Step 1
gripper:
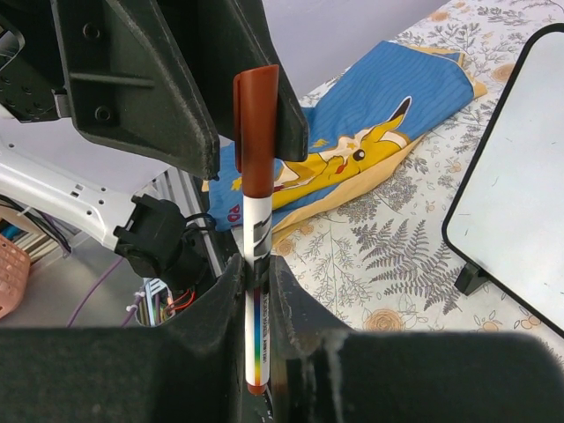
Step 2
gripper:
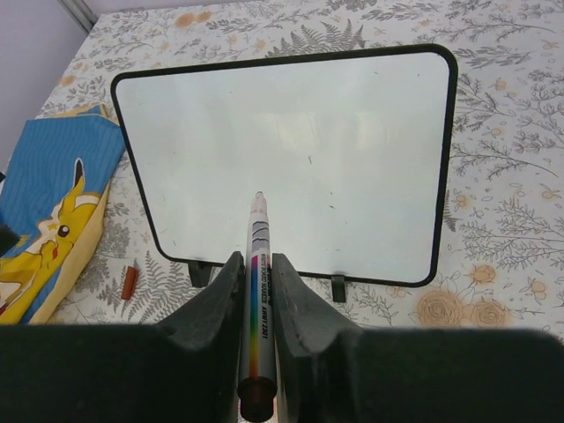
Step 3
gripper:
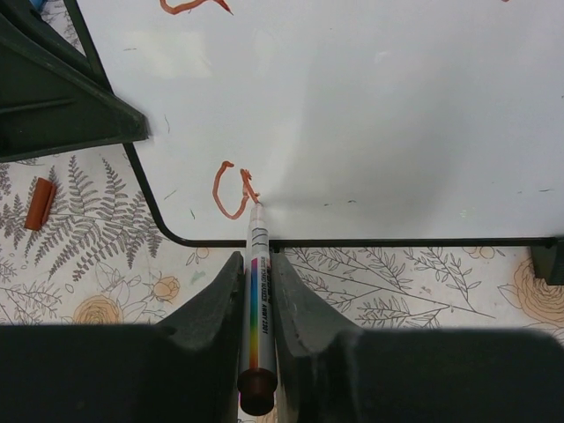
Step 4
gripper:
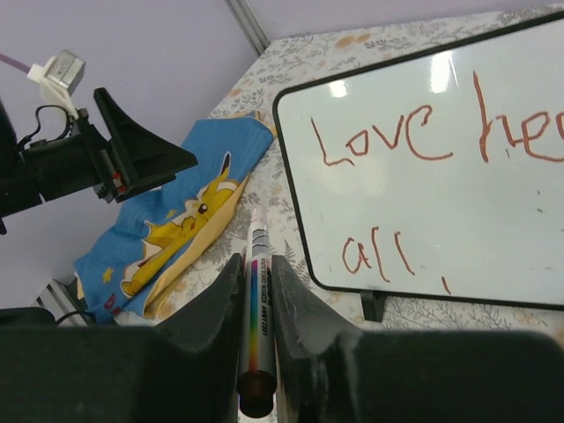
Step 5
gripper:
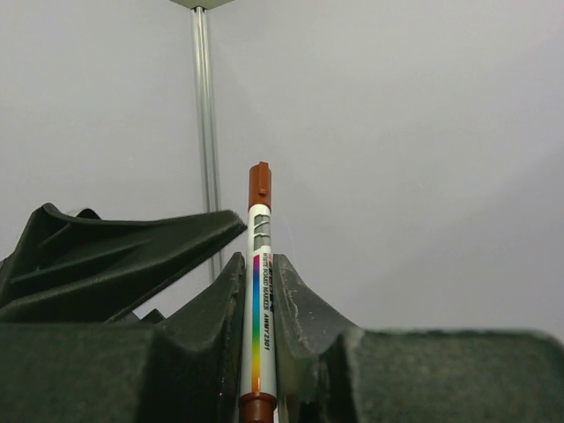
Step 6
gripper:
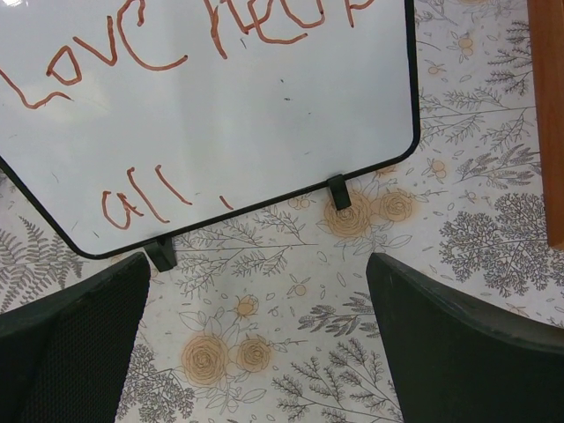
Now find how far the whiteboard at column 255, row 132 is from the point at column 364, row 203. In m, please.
approx. 0.119 meters

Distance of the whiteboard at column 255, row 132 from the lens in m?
approx. 0.276 meters

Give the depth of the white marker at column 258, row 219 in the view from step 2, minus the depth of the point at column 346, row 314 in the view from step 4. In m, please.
-0.226 meters

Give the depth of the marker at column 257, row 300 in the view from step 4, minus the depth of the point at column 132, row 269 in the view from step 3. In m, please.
-0.153 meters

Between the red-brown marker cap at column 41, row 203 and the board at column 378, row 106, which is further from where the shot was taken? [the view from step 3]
the red-brown marker cap

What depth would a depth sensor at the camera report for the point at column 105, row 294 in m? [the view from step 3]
approx. 0.265 meters

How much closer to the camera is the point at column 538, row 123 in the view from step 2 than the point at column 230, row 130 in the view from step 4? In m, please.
0.282 meters

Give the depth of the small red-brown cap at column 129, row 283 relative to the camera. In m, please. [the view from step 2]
approx. 0.467 meters

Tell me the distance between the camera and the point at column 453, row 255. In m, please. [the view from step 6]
approx. 0.314 meters

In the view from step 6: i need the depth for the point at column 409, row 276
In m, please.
approx. 0.119 meters

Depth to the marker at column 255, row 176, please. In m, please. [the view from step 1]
approx. 0.124 meters

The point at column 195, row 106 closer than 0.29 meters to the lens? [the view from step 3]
yes

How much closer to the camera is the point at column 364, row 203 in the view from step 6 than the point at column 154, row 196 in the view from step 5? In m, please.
0.458 meters

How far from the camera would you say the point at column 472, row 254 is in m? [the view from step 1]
approx. 0.379 meters

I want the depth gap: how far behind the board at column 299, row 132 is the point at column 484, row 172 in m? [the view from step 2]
approx. 0.099 meters

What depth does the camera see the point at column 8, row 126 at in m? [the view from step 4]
approx. 0.324 meters

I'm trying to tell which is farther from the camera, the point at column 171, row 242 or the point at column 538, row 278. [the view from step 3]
the point at column 171, row 242

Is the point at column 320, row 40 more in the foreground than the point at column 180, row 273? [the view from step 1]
no

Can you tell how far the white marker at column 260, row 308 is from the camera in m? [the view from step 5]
approx. 0.119 meters

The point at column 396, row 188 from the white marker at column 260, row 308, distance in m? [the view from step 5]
approx. 0.639 meters

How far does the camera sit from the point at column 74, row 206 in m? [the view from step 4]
approx. 0.733 meters

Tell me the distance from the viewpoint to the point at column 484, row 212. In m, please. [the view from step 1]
approx. 0.362 meters

